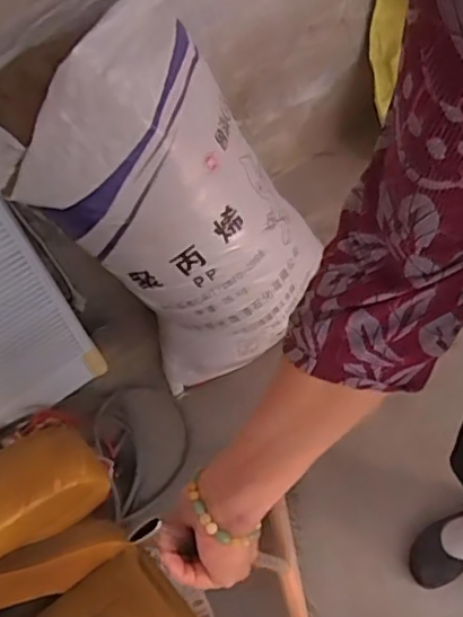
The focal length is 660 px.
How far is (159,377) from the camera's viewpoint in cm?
141.6

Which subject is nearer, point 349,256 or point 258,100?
point 349,256

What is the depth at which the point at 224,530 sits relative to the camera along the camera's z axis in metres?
0.456

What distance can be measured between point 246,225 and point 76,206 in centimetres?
28.7

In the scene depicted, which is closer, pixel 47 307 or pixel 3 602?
pixel 3 602

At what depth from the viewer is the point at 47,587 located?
0.866 m

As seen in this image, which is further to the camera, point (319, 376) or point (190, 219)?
point (190, 219)

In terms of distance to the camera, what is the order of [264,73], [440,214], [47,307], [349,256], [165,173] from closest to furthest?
[440,214] → [349,256] → [165,173] → [47,307] → [264,73]

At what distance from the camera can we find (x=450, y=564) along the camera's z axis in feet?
3.546

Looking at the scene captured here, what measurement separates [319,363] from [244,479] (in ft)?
0.323

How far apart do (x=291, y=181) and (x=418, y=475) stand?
856mm

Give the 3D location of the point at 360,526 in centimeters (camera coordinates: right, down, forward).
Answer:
(21.6, 36.4, 108.3)

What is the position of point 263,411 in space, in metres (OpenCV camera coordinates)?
(0.022, 0.068, 0.436)

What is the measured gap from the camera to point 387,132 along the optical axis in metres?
0.358

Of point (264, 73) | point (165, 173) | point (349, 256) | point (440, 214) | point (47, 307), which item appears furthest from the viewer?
point (264, 73)

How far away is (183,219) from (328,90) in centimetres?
70.7

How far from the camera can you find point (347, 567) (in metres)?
1.068

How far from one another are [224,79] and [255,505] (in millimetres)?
1104

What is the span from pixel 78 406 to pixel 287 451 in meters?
0.962

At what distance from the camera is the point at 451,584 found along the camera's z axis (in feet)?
3.519

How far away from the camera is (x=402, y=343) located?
1.280 feet

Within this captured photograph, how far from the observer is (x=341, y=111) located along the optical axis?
1.626m

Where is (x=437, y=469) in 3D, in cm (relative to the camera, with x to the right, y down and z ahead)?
(35.5, 27.8, 111.2)
